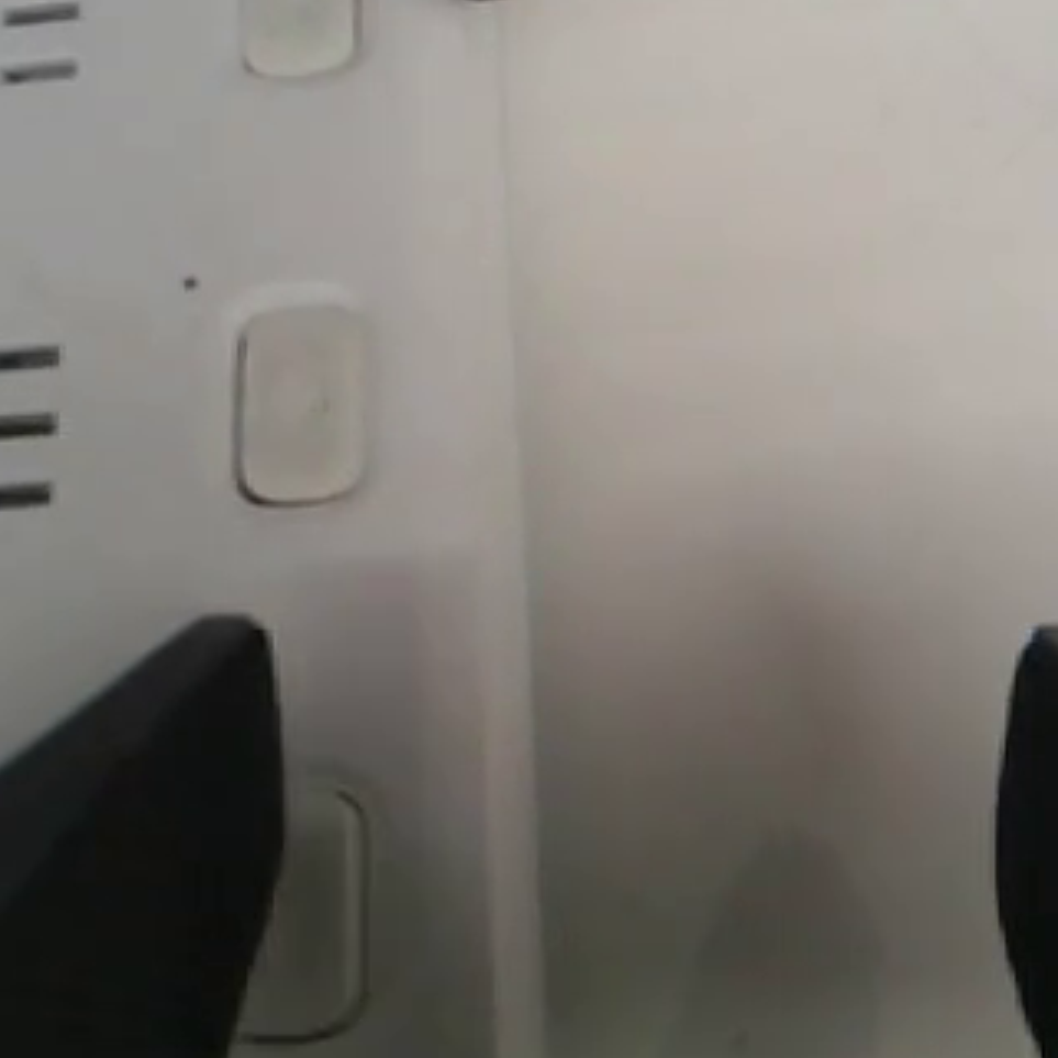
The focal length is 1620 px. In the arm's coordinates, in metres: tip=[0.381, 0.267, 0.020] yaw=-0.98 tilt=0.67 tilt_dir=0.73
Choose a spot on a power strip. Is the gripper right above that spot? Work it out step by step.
Power strip: at (113, 324)
Spot straight below the gripper: (670, 839)
Offset right in the image ≈ -0.049 m
Offset up in the image ≈ 0.044 m
Image right, in the arm's axes = (cos(yaw), sin(yaw)) = (cos(-0.98), sin(-0.98)) = (0.557, -0.830)
Image up, in the arm's axes = (-sin(yaw), cos(yaw)) = (0.830, 0.557)
Move = offset right × image right + offset up × image up = -0.049 × (0.557, -0.830) + 0.044 × (0.830, 0.557) = (0.009, 0.065) m
Target = tip + move = (0.381, 0.267) + (0.009, 0.065) = (0.390, 0.332) m
Length of the move = √(0.009² + 0.065²) = 0.066 m
Lined up (within 0.02 m)? 0.066 ≥ 0.02, so no
